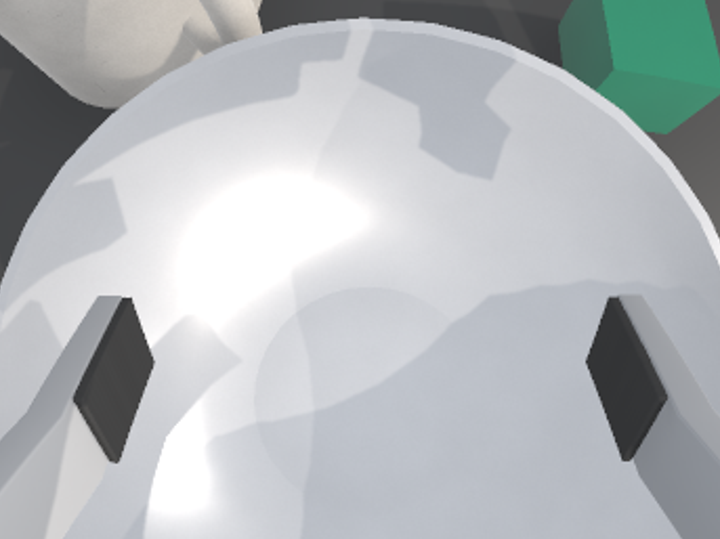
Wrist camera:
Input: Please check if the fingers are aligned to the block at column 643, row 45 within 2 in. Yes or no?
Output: No.
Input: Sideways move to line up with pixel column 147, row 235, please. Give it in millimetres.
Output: Left 57 mm.
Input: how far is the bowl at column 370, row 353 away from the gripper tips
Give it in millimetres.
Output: 59 mm.
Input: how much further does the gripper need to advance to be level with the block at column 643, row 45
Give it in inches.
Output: 2.8 in.
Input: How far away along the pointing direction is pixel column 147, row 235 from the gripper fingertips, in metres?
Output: 0.040 m.
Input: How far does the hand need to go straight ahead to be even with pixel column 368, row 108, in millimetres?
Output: 57 mm.
